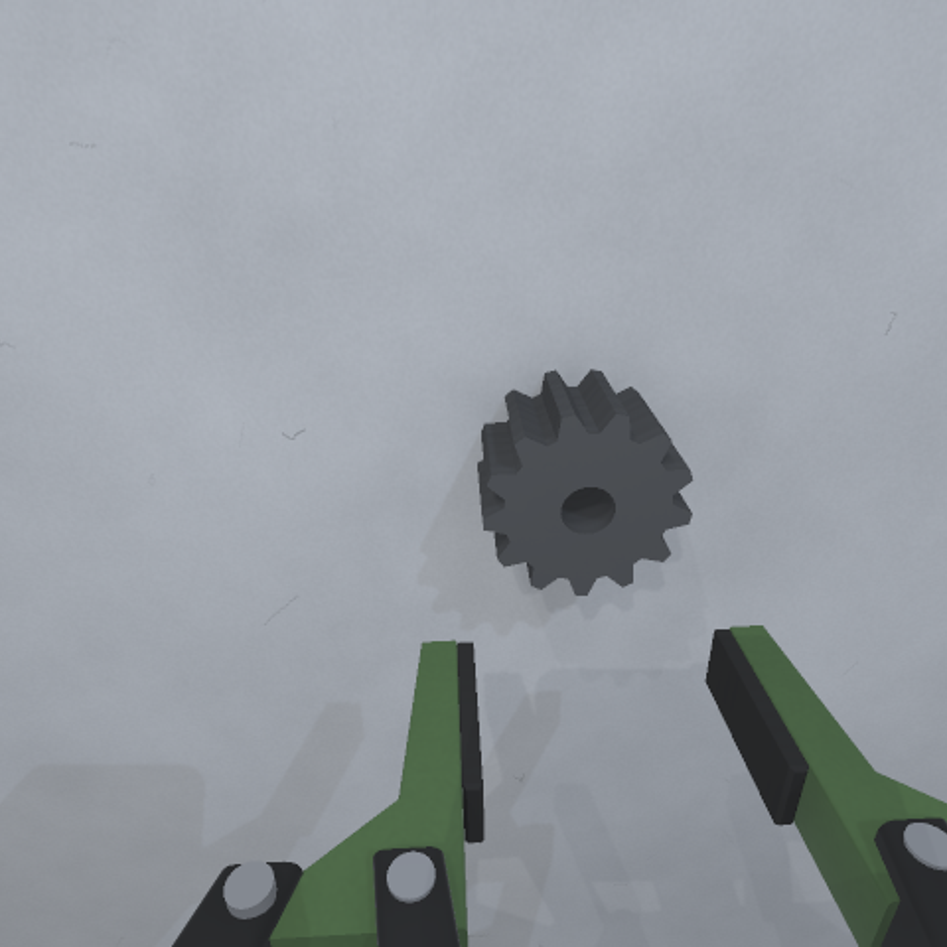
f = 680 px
- sideways + vertical offset from gripper axis to the gear at (571, 464)
(in cm) Leave out the unit. Count left and down as positive.
= [0.2, -2.4]
- How far to the side of the end effector does the spot at (456, 450) lie (cm)? Leave out the unit. Count left as positive.
= 1.9
- How much reach is still needed along the approach axis to get level with the gear at (571, 464) (cm)? Leave out the unit.
= 1.7
- How much should the hand move in the plane at right angles to the fingers to point right at the spot at (602, 815) (cm)? Leave out the unit. Count left and down as positive.
= [-1.8, 8.9]
- Which horizontal and vertical shift centers the end effector on the spot at (24, 444) (cm)? Leave out the unit. Use signs: + is left and down.
= [9.6, -1.9]
